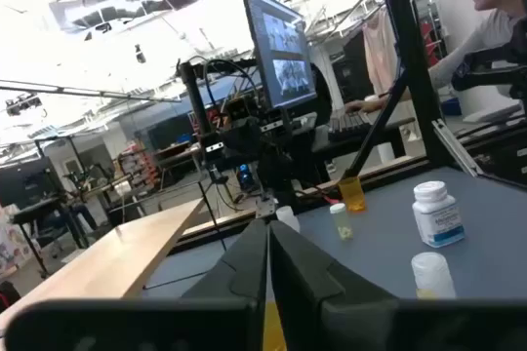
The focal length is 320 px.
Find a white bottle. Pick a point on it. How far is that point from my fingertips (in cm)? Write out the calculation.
Where the fingertips would meet: pixel (268, 233), depth ~ 11.0 cm
White bottle: pixel (436, 213), depth ~ 43.2 cm
Forward = object depth - fingertip depth = 43.2 - 11.0 = 32.2 cm
Right of the fingertips ~ 26.3 cm
Down from the fingertips ~ 2.9 cm
Straight-line distance = sqrt(forward**2 + right**2 + down**2) = sqrt(32.2**2 + 26.3**2 + 2.9**2) = 41.7 cm
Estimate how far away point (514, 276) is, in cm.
35.0
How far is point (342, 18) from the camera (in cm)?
362.8
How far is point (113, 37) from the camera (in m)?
3.891
